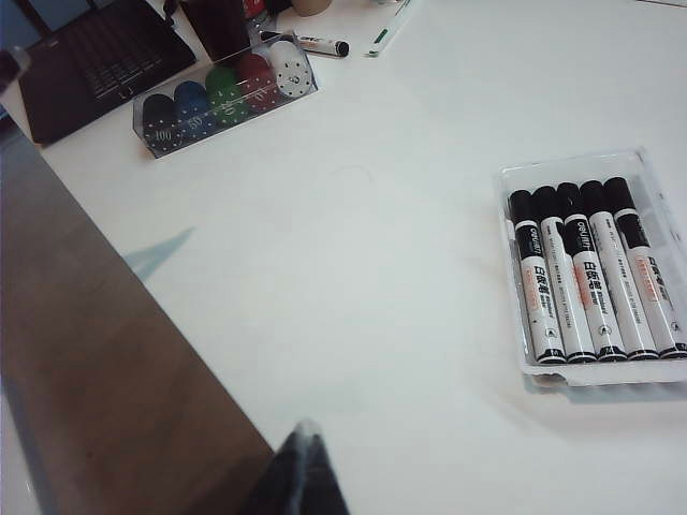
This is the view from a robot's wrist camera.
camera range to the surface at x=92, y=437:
49.9 inches.
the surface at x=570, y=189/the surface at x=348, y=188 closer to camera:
The surface at x=570, y=189.
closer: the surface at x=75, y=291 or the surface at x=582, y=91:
The surface at x=582, y=91.
